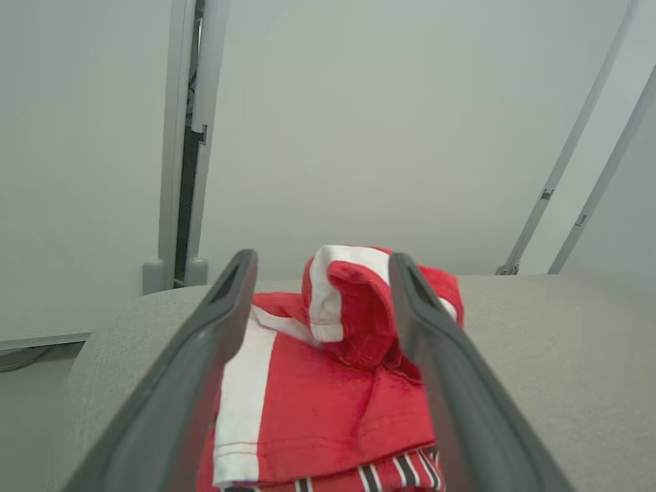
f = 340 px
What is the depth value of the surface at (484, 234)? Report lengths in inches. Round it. 42 inches from the camera.
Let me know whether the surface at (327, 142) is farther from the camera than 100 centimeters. No
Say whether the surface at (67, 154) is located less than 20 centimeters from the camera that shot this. No
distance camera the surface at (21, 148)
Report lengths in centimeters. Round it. It's 46 centimeters away.
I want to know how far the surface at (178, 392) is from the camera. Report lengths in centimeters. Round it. About 6 centimeters.
